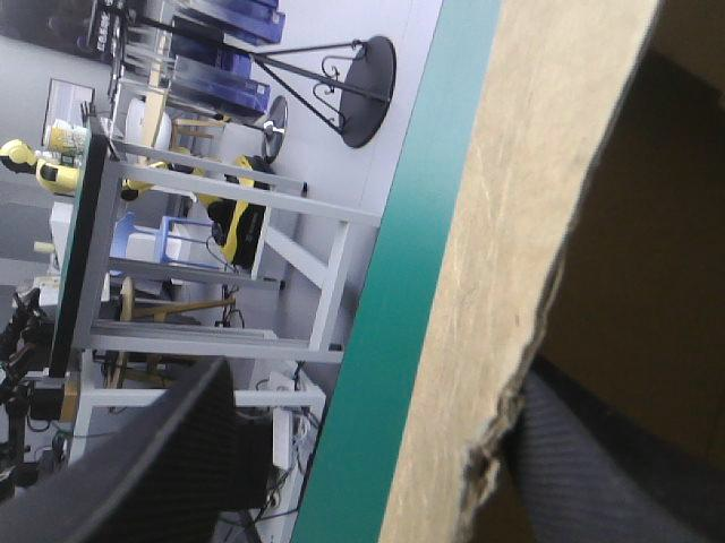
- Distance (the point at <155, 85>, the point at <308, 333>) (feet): 4.3
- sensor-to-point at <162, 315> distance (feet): 11.4
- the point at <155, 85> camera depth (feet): 8.0
